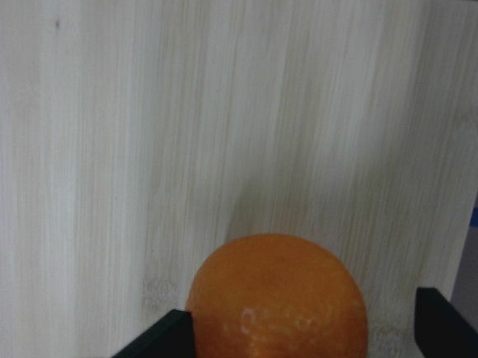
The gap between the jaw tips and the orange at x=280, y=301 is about 4.5 centimeters.
